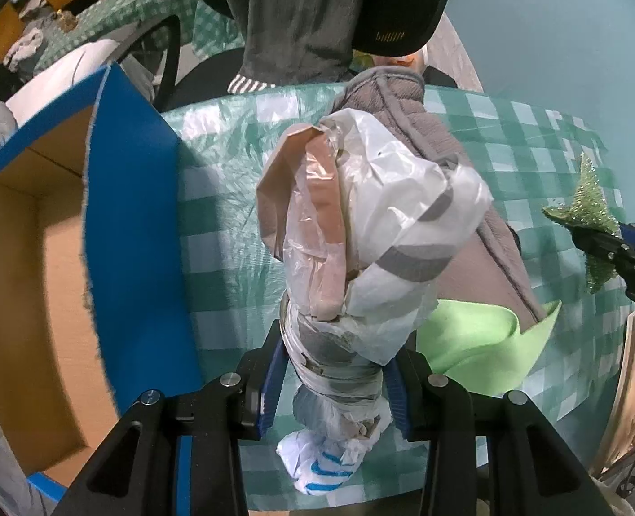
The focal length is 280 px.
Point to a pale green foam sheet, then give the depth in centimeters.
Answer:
[478,344], 14.4 centimeters

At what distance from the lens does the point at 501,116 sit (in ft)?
0.738

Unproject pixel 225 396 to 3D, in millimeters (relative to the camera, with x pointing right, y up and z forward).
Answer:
(-28, -41, 71)

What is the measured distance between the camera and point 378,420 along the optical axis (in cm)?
11.2

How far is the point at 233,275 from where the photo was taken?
0.667 ft

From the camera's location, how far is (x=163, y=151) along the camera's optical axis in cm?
16.4

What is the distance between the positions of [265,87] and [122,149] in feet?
1.361

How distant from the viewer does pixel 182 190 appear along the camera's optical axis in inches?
8.07

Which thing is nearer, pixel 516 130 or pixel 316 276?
pixel 316 276

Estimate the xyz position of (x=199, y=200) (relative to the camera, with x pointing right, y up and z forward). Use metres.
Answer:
(-0.096, 0.046, 0.207)

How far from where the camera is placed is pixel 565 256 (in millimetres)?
214

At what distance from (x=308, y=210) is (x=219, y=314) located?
0.546 feet

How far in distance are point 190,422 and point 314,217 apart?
0.069m

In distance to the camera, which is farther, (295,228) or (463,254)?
(463,254)

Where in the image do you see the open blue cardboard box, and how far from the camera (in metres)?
(136, 232), 0.127 metres

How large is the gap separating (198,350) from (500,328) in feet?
0.704

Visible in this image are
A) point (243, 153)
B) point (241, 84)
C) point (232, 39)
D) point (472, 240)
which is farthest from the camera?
point (232, 39)

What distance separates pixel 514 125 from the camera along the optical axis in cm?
22.5

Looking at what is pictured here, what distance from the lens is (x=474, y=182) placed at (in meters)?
0.046
